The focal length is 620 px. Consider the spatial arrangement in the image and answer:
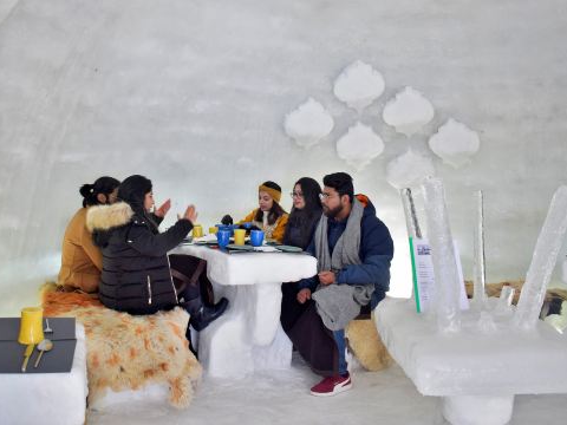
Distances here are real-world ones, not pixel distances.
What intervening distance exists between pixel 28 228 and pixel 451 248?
3828 millimetres

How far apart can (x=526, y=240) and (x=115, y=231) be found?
4.21 meters

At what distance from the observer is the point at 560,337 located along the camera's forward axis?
7.45 feet

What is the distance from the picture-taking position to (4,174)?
4763mm

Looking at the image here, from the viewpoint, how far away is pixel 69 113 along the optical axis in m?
5.09

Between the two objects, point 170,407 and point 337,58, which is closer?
point 170,407

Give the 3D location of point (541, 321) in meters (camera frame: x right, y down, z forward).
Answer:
(1.01, 0.43, 2.48)

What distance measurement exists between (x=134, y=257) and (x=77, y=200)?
2.33 m

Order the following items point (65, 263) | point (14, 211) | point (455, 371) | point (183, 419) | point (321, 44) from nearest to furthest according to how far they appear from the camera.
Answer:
point (455, 371) → point (183, 419) → point (65, 263) → point (14, 211) → point (321, 44)

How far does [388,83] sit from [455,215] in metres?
1.42

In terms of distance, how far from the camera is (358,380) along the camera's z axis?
137 inches

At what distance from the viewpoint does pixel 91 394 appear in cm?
281

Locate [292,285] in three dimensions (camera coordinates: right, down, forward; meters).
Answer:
(0.05, 0.44, 3.78)

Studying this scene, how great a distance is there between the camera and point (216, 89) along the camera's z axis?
5641 millimetres

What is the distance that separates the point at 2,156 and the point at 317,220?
101 inches

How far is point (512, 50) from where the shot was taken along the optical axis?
230 inches

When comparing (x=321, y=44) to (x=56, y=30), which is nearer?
(x=56, y=30)

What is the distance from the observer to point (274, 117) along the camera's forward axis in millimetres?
5831

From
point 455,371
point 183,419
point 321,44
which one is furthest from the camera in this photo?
point 321,44

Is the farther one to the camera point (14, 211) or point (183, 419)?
point (14, 211)

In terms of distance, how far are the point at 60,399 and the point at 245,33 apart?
4606 millimetres

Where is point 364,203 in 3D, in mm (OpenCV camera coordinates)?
(473, -52, 3638)

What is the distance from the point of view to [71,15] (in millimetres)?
4984
